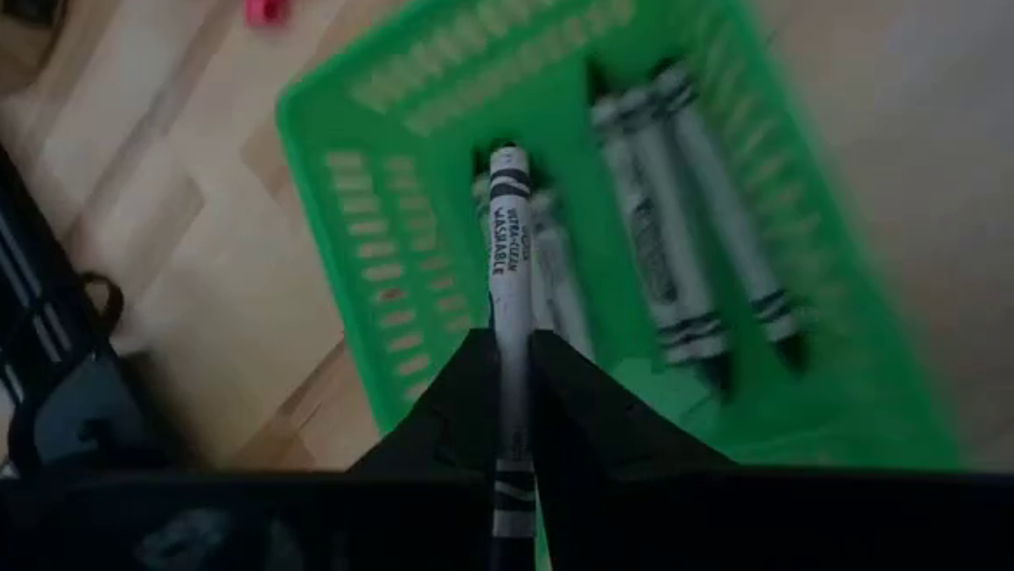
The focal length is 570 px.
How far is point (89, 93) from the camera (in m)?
0.285
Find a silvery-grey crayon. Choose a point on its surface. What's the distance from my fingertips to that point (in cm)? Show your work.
Where the fingertips would meet: pixel (512, 361), depth ≈ 11.0 cm
Silvery-grey crayon: pixel (697, 144), depth ≈ 15.3 cm
Forward = object depth − fingertip depth = 15.3 − 11.0 = 4.3 cm
Right of the fingertips ≈ 5.4 cm
Down from the fingertips ≈ -5.1 cm
Distance = √(forward² + right² + down²) = √(4.3² + 5.4² + (-5.1)²) = 8.6 cm
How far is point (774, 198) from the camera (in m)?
0.127
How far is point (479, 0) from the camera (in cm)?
13.7
